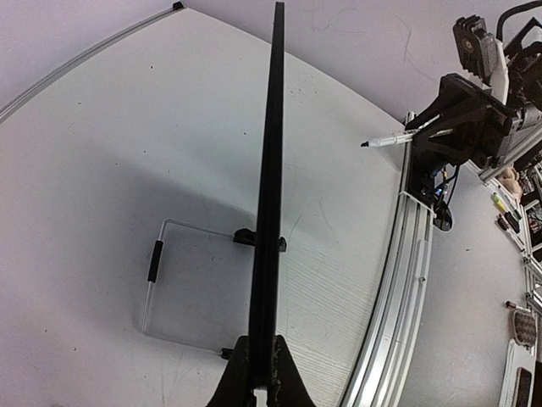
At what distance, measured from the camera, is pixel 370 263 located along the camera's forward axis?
1.442 ft

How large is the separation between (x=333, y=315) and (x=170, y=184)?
0.300 m

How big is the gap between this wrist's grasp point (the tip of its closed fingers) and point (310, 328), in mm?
300

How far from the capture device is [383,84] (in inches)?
26.56

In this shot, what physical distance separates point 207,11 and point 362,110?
21.17 inches

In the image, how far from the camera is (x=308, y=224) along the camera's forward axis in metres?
0.443

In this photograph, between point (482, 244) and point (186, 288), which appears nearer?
point (186, 288)

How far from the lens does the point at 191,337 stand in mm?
312

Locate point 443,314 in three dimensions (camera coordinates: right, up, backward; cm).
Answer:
(32.7, -21.1, -42.7)

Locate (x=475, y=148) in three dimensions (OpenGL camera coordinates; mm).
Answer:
(218, 51, -239)

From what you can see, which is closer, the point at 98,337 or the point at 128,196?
the point at 98,337

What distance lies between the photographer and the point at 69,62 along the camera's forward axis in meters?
0.481

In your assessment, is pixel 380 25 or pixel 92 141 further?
pixel 380 25

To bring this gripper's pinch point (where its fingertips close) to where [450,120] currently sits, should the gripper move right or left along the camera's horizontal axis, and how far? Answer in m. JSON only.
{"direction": "right", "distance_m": 0.174}

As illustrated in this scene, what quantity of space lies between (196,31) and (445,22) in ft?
1.997

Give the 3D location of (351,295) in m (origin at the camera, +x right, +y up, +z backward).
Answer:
(0.130, -0.145, -0.401)

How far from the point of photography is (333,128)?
0.582 m

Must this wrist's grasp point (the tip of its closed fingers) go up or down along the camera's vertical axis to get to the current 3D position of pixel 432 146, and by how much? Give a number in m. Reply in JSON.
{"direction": "up", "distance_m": 0.102}

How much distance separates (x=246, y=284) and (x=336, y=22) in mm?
637

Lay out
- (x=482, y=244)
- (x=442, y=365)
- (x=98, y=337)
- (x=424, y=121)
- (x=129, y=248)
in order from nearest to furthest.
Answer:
(x=424, y=121) → (x=98, y=337) → (x=129, y=248) → (x=442, y=365) → (x=482, y=244)

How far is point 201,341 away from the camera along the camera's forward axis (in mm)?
313

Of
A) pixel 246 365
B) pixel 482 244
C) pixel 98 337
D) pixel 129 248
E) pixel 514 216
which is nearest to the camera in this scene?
pixel 246 365

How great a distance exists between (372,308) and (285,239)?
173 mm

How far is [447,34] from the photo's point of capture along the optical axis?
19.95 inches

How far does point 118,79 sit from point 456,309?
792 mm

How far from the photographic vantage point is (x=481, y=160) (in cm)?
23.7

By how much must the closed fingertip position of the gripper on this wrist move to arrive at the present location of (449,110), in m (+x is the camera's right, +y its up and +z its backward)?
(0.179, 0.136, -0.137)
